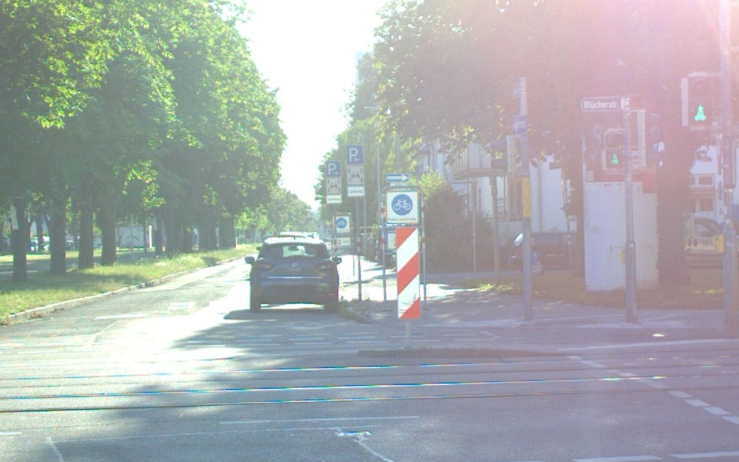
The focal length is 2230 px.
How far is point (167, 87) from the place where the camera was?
226 ft

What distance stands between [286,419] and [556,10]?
2835 cm

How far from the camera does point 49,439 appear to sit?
51.4 ft

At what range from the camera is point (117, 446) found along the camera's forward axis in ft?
49.2

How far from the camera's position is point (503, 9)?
44089 millimetres

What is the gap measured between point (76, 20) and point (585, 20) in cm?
2070

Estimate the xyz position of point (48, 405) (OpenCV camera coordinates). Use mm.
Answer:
(-2656, 1434, 18416)

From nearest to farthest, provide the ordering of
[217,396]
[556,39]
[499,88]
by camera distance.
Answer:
[217,396] → [556,39] → [499,88]

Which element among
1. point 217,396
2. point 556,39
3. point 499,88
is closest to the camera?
point 217,396

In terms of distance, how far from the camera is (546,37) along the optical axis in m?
45.7

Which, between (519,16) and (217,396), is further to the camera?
(519,16)

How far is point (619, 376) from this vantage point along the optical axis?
2015cm

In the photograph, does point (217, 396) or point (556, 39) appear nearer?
point (217, 396)

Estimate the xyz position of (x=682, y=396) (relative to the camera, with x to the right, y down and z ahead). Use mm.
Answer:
(2502, 1316, 17739)

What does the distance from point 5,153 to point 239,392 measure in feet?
140

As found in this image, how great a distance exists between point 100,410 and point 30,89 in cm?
3531

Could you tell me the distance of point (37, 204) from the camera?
70.5 m

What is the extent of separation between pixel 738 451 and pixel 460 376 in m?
6.91

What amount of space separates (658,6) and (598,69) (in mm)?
1428

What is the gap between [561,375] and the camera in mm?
20325

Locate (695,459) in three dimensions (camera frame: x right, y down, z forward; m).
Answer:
(2.02, 1.41, 13.73)

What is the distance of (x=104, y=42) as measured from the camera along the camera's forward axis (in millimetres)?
55366
